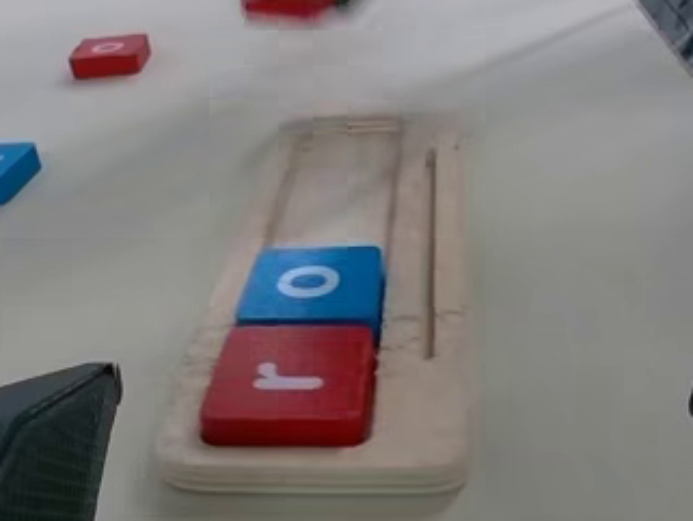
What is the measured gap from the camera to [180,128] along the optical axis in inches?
12.17

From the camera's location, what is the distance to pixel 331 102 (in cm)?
31.5

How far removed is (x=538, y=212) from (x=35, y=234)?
14.5cm

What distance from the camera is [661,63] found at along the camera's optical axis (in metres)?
0.32

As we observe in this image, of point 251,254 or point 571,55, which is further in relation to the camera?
point 571,55

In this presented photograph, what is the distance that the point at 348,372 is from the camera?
0.16 meters

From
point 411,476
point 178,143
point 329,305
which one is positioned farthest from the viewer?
point 178,143

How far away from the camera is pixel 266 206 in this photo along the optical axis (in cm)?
23.9

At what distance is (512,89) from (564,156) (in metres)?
0.06

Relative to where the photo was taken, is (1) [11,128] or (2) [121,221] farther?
(1) [11,128]

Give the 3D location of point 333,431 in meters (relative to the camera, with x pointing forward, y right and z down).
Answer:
(0.152, -0.002, 0.031)

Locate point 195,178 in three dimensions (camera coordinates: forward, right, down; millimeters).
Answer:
(273, -48, -26)

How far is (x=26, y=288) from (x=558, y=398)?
140mm

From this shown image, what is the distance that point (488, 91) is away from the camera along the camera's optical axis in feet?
1.02

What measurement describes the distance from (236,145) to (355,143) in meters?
0.04

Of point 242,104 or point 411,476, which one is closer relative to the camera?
point 411,476

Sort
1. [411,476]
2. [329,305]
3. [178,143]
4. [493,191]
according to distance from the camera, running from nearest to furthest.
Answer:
[411,476] < [329,305] < [493,191] < [178,143]

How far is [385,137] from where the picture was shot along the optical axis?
0.28 m

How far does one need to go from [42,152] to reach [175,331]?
0.447 ft

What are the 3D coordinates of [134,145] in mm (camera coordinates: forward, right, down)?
(300, -73, -39)

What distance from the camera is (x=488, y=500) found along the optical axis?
14.7cm

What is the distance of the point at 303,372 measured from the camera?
0.539 ft
